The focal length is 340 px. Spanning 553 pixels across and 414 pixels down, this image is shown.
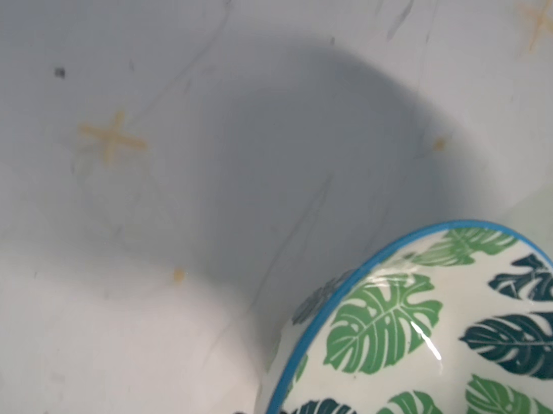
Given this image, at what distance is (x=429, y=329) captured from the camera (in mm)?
139

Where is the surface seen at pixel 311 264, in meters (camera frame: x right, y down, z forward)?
(0.014, 0.023, 0.144)

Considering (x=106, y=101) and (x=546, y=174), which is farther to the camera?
(x=546, y=174)

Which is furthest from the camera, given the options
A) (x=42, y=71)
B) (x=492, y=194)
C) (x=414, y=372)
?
(x=492, y=194)

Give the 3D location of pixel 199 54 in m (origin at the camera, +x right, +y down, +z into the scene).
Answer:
(-0.030, -0.054, 0.131)

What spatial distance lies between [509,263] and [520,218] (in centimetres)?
5.8

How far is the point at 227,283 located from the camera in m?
0.135

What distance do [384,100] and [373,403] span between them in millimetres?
118

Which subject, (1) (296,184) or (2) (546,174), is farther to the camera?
(2) (546,174)

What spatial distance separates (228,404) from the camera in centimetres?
13.6

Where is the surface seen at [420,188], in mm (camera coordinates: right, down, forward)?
(64, -7, 155)

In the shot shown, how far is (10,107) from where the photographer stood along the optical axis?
116mm

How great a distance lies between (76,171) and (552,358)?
18.5 centimetres

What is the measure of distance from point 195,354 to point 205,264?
0.111 feet

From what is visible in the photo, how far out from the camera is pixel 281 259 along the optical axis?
14.0 cm

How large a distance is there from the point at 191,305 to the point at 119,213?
1.70 inches

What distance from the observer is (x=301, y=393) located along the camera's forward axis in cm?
12.5

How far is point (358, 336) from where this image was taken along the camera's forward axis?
0.137m

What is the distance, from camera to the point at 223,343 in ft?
0.443

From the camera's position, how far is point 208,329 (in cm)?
13.3

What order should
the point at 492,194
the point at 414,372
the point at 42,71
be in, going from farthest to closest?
the point at 492,194, the point at 414,372, the point at 42,71

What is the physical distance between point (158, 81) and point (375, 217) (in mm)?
102

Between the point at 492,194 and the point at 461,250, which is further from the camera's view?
the point at 492,194
